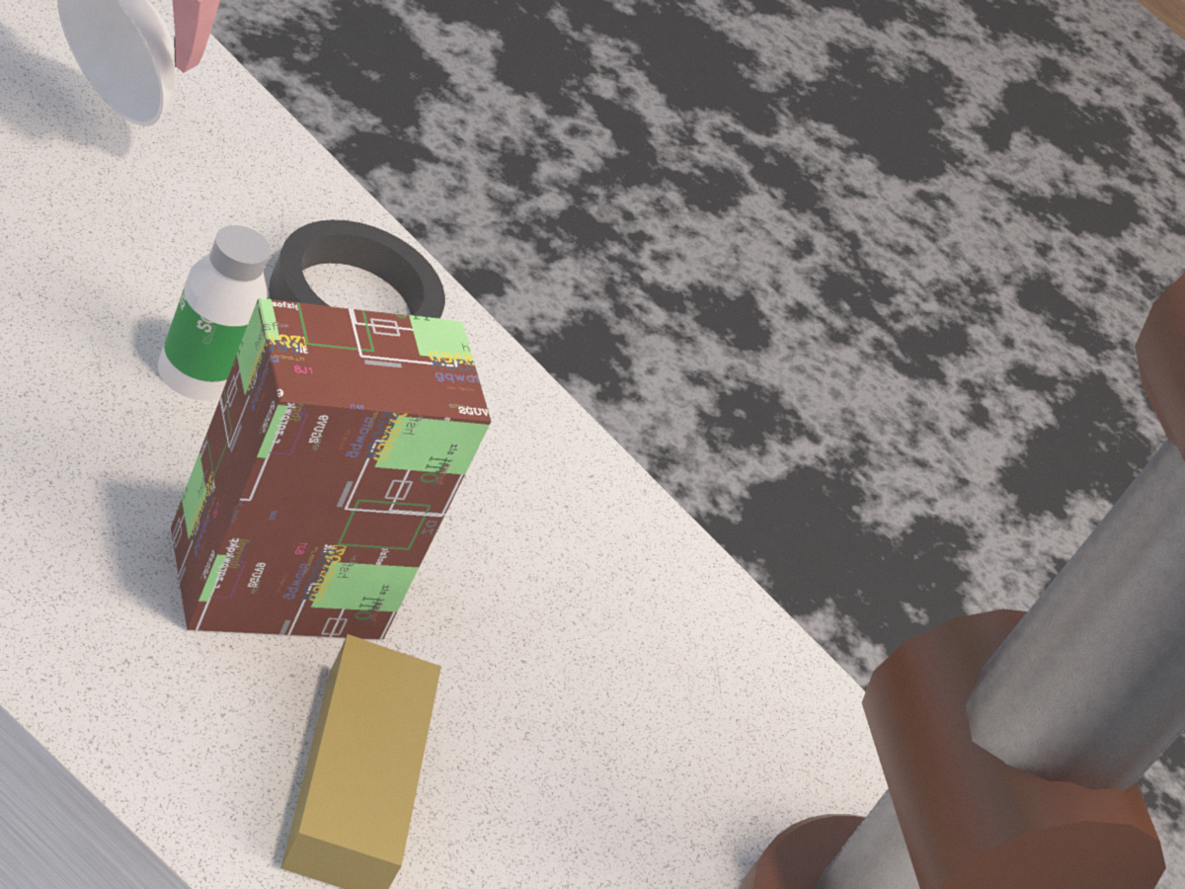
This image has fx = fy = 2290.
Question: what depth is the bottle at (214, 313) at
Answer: Approx. 122.9 centimetres.

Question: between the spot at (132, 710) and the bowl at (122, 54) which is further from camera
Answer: The bowl at (122, 54).

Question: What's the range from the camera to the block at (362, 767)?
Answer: Approx. 109.7 centimetres.

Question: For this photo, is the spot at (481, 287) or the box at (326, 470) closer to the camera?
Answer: The box at (326, 470).

